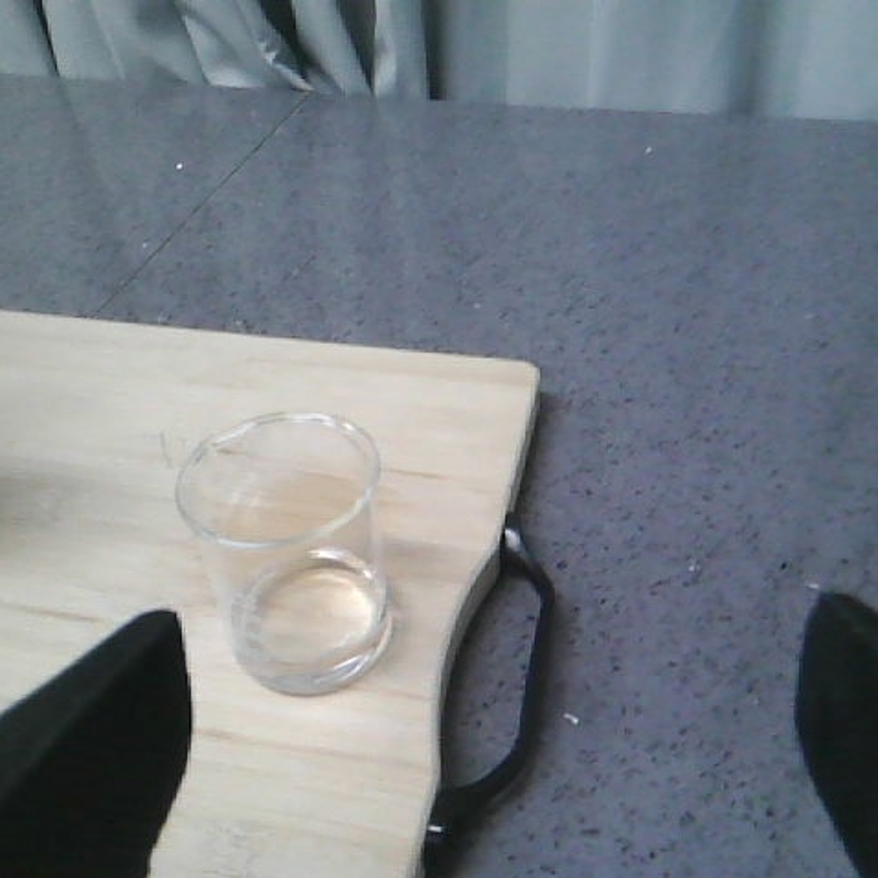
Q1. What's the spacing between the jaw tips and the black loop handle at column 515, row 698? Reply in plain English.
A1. The gap is 15.1 centimeters.

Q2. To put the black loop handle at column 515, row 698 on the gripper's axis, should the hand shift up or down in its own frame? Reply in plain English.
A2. It's down.

